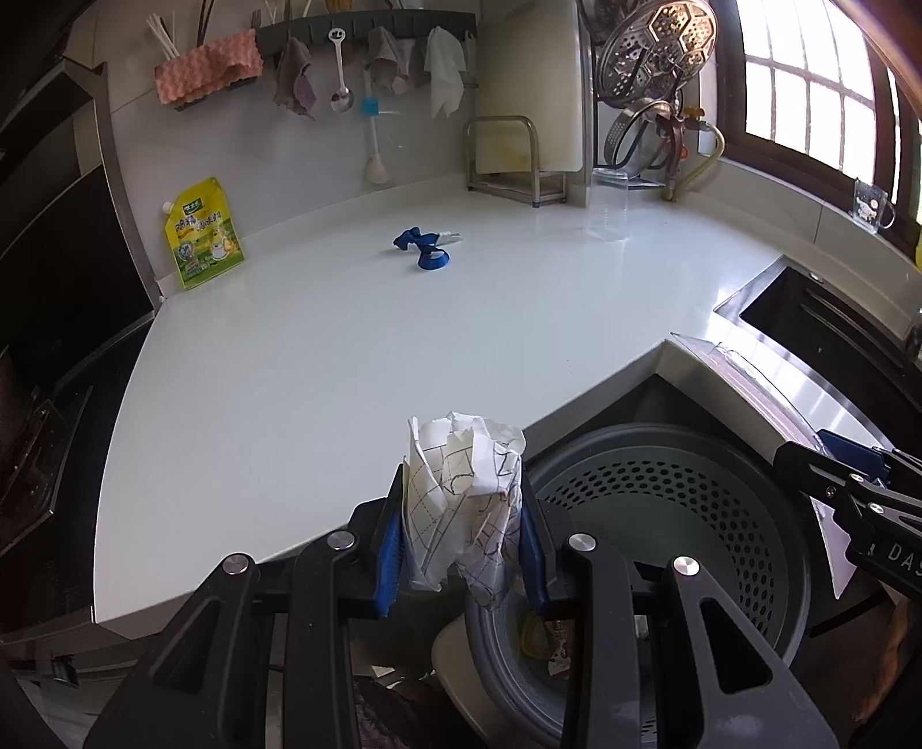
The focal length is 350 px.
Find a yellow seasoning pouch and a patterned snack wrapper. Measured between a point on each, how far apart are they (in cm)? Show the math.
Yellow seasoning pouch: at (200, 230), depth ≈ 44.7 cm
Patterned snack wrapper: at (462, 477), depth ≈ 9.2 cm
Difference in the image plane ≈ 54.2 cm
Depth difference = 44.7 - 9.2 = 35.5 cm
Distance = √(difference in the image plane² + depth difference²) = √(54.2² + 35.5²) = 64.8 cm
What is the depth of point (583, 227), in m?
0.46
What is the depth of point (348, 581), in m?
0.07
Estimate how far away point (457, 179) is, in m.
0.67
